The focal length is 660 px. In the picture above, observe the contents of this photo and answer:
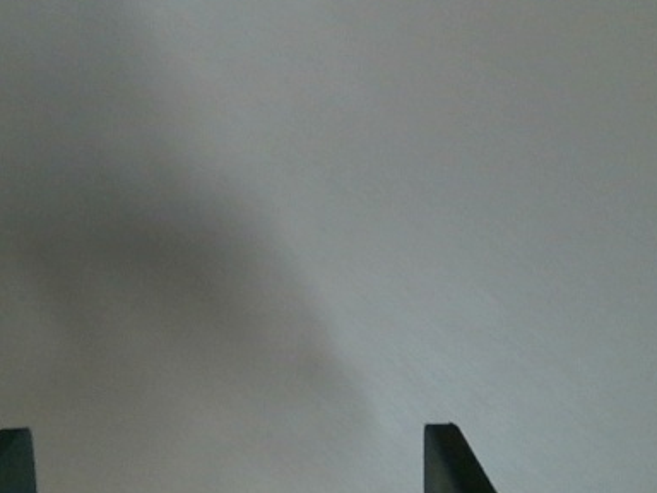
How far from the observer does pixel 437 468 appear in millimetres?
142

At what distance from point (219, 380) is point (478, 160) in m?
0.136

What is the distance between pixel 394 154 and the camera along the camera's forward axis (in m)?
0.270

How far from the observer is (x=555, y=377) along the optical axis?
27.0 cm

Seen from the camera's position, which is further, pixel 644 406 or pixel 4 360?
pixel 644 406

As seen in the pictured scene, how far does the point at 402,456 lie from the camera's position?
262 millimetres

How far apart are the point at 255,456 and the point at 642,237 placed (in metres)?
0.177

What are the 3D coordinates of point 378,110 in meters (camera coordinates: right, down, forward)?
(0.020, -0.056, 0.271)

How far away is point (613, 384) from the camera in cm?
27.2

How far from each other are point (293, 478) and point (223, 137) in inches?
5.33

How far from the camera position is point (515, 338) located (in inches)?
10.61

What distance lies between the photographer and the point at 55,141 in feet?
0.847

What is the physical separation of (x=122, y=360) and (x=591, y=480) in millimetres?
186

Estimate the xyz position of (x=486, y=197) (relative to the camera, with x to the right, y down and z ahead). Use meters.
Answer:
(0.063, -0.020, 0.272)

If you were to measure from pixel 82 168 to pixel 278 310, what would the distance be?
9.7 centimetres

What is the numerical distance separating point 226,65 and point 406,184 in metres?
0.088

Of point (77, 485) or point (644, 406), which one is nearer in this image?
point (77, 485)

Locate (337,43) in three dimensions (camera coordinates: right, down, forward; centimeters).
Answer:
(0.4, -8.5, 27.1)

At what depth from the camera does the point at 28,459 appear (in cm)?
14.6

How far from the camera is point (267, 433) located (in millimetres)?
259
